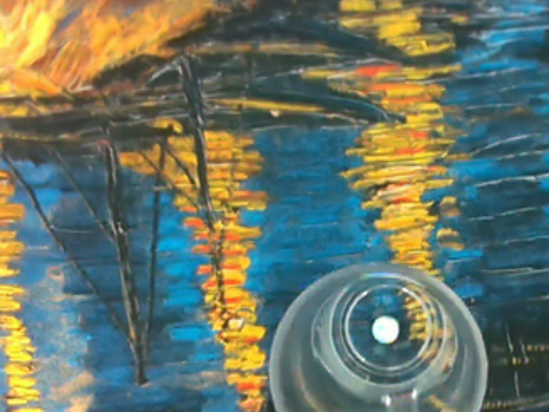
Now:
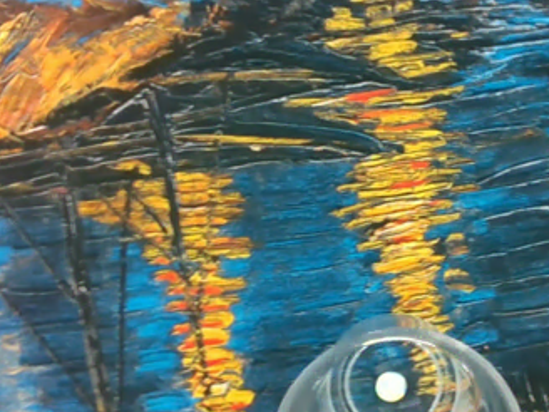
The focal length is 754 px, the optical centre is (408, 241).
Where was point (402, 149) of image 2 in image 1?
[404, 120]
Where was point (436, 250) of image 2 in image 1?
[430, 211]
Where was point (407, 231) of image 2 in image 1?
[406, 193]
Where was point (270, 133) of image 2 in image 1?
[288, 100]
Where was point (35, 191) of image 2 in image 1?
[83, 142]
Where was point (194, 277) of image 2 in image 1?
[217, 224]
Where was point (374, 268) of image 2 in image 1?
[375, 225]
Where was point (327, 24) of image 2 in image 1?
[342, 5]
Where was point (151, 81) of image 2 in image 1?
[186, 50]
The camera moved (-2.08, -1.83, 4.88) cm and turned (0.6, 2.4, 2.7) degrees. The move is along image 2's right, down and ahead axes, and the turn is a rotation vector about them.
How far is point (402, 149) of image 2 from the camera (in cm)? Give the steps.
In image 1: (404, 120)
Lens distortion: small
With the camera's turn undone = (404, 120) rotated by (-0.6, -2.4, -2.7) degrees = (367, 129)
Shift in x = 367 - 402 = -35 px
Pixels from centre = 367 - 408 = -41 px
Depth = (focal length · move right - pixels from centre · move ahead) / shift = (754 · (-2.08) - (-41) · 4.88) / (-35) = (-1568.32 - (-200.08)) / (-35) = -1368.24 / (-35) = 39.1 cm
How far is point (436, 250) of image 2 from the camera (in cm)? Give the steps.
In image 1: (430, 211)
Lens distortion: small
With the camera's turn undone = (430, 211) rotated by (-0.6, -2.4, -2.7) degrees = (397, 219)
Shift in x = 397 - 436 = -39 px
Pixels from centre = 397 - 408 = -11 px
Depth = (focal length · move right - pixels from centre · move ahead) / shift = (754 · (-2.08) - (-11) · 4.88) / (-39) = (-1568.32 - (-53.68)) / (-39) = -1514.64 / (-39) = 38.8 cm
